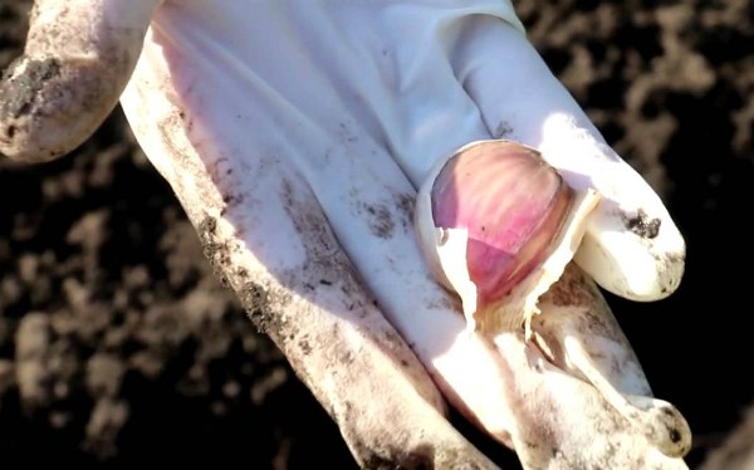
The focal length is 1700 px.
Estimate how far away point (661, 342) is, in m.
0.364
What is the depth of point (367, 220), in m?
0.331
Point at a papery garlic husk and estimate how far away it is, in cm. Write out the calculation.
Position in the image: (500, 230)
Edge pixels: (500, 140), (500, 331)
Span in the image = 331 - 140 = 191 px
Real span ≈ 3.5 cm
Depth = focal length * real span / span in the image = 1700 * 3.5 / 191 = 31.2 cm
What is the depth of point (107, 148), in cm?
39.5
